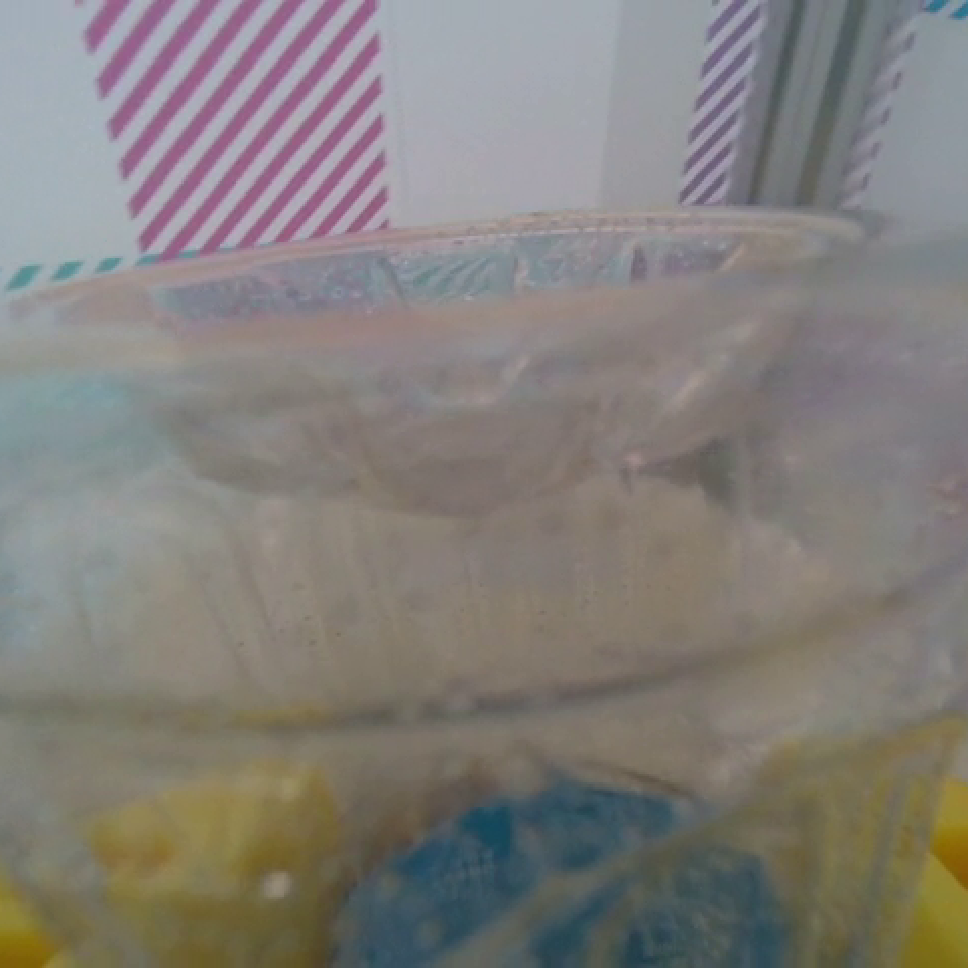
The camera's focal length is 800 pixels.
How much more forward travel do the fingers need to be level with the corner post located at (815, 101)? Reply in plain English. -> Moving straight along its axis, the tool tip reaches the level of the corner post located at (815, 101) after 26.8 centimeters.
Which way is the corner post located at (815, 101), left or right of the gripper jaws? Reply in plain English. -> From the hand's current position, the corner post located at (815, 101) is to the right.
